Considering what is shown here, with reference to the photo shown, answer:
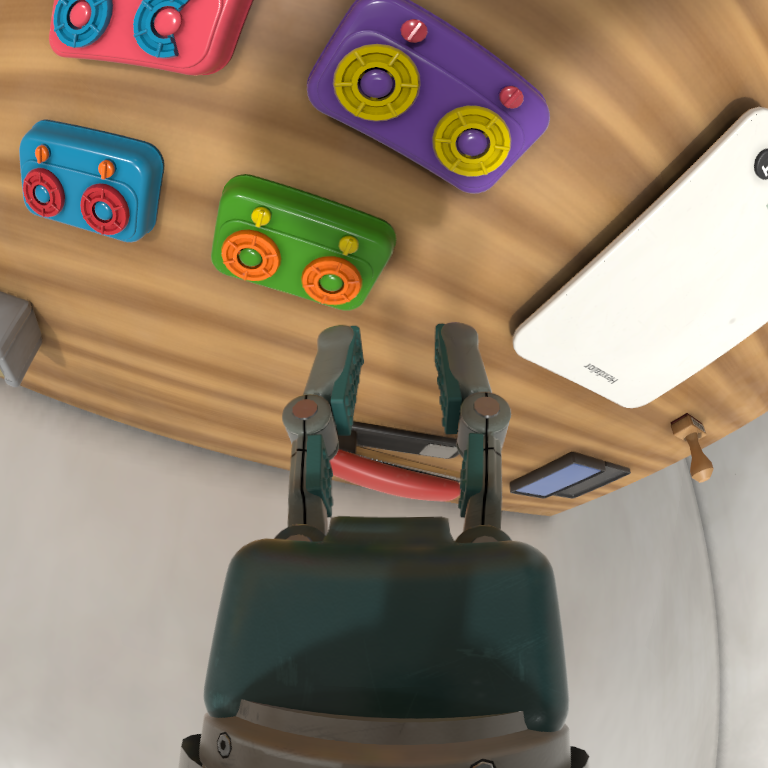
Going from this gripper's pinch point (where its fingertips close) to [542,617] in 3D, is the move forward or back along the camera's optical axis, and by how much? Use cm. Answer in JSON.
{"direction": "back", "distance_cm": 7.3}

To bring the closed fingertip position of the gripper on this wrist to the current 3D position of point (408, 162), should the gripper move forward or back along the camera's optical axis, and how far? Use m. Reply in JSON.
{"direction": "forward", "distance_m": 0.036}

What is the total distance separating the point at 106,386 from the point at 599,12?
0.461 meters

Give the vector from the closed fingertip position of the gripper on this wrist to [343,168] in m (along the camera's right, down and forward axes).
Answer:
(-0.023, -0.093, 0.039)

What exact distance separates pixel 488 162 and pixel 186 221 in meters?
0.157

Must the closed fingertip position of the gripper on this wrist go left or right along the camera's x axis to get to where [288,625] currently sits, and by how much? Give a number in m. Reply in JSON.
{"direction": "left", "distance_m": 0.018}

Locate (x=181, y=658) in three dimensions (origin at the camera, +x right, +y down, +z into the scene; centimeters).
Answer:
(-21.3, 28.9, 29.6)

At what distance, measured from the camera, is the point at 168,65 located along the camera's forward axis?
0.097m

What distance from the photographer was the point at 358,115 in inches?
4.75

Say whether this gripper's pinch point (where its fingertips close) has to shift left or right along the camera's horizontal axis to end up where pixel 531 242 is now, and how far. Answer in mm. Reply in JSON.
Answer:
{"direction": "right", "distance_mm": 75}

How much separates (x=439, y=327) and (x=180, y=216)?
158 millimetres

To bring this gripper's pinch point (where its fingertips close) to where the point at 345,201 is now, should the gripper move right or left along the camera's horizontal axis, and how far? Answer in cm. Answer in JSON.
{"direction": "left", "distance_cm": 2.3}

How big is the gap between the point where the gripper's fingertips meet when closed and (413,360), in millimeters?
158

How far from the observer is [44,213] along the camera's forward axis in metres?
0.140

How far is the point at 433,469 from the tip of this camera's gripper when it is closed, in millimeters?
258

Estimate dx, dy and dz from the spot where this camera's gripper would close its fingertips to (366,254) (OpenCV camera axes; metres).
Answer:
(-0.013, -0.058, 0.063)

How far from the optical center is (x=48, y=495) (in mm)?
305

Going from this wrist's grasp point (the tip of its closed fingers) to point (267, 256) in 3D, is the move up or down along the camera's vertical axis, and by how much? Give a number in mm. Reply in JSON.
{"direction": "up", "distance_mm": 56}

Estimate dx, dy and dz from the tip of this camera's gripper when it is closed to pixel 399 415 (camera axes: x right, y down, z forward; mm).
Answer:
(9, 34, 223)

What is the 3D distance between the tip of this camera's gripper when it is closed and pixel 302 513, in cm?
5.7
